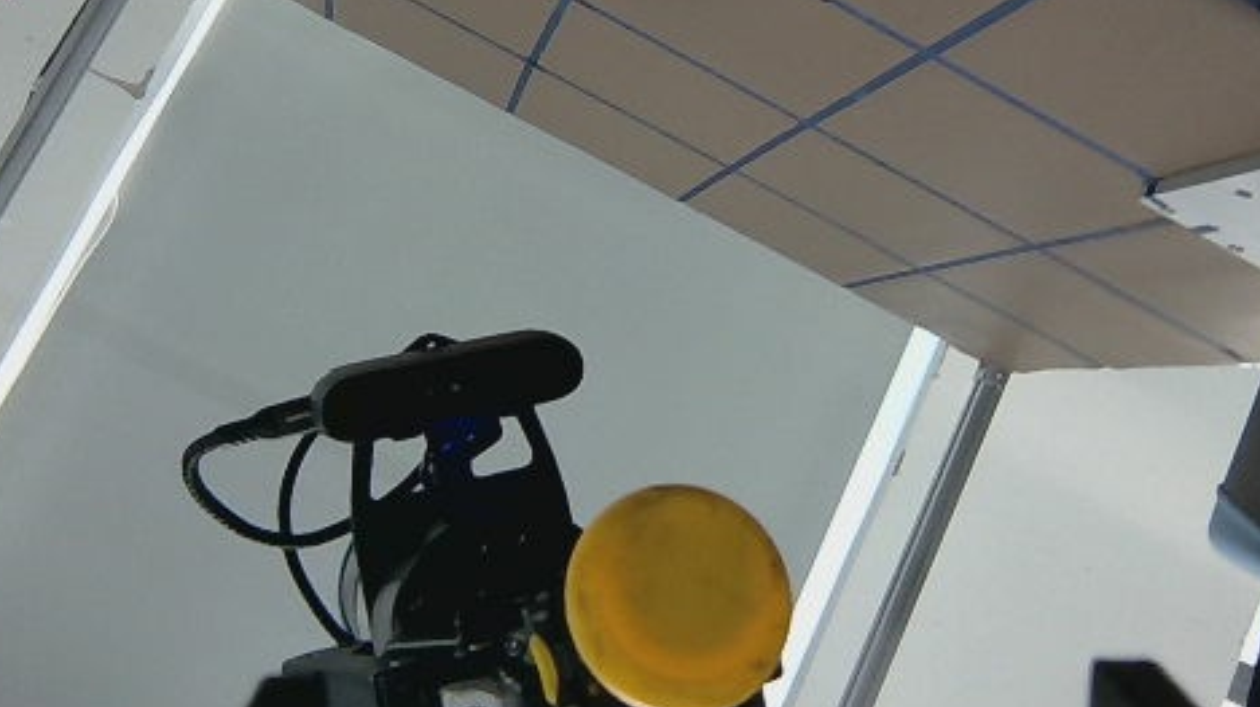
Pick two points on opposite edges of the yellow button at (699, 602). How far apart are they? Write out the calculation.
Real size ≈ 3.9 cm
Edges: (565, 602), (791, 602)
Size in the image = 791 − 565 = 226 px
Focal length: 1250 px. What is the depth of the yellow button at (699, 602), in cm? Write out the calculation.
Depth = focal length × real size ÷ size in the image = 1250 × 3.9 ÷ 226 = 21.6 cm
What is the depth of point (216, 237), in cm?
260.8
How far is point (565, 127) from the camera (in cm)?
147.7
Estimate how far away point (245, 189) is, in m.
2.624
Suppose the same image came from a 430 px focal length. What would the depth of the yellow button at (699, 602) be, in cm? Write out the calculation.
Depth = focal length × real size ÷ size in the image = 430 × 3.9 ÷ 226 = 7.4 cm
